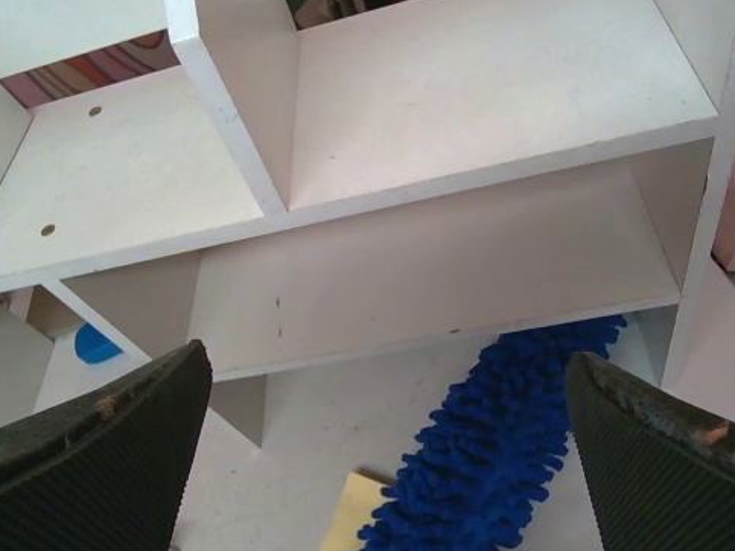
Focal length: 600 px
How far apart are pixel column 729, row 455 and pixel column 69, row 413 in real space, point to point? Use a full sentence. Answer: From pixel column 729, row 455 to pixel column 69, row 413 it is 3.9 inches.
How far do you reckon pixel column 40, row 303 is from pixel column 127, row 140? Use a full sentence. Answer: Taking depth into account, pixel column 40, row 303 and pixel column 127, row 140 are 14.4 inches apart.
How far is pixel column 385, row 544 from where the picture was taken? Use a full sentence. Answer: The estimated depth of pixel column 385, row 544 from the camera is 13.5 inches.
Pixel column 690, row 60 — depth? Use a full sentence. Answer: Pixel column 690, row 60 appears at a camera distance of 9.6 inches.
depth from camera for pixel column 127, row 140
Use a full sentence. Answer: Pixel column 127, row 140 lies at roughly 13.6 inches from the camera.
